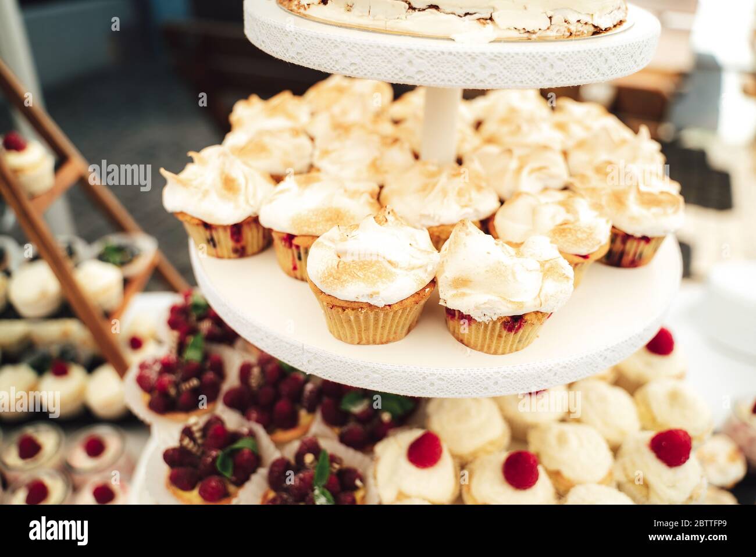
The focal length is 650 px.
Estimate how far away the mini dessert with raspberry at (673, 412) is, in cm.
50.1
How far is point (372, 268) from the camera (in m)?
0.351
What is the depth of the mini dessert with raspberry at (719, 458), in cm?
52.6
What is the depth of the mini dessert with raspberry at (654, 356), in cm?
53.9
